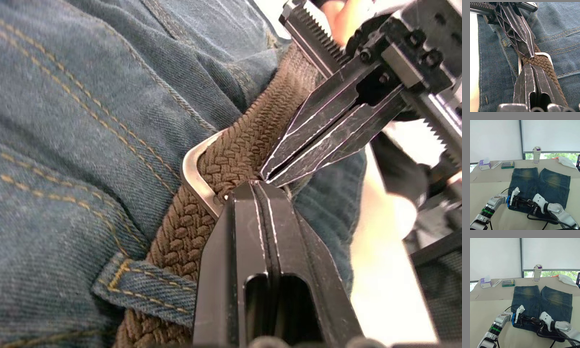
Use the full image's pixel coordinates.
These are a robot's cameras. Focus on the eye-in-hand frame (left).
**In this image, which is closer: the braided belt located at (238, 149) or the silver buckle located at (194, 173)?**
Pretty sure it's the silver buckle.

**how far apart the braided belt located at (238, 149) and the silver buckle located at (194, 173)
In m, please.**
roughly 0.030 meters

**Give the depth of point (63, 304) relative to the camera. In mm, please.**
Roughly 68 millimeters from the viewpoint.

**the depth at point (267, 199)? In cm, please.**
It's 7.5 centimeters away.

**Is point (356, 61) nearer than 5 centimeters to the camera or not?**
no

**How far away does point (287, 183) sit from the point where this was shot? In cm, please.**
Around 11.8 centimeters.

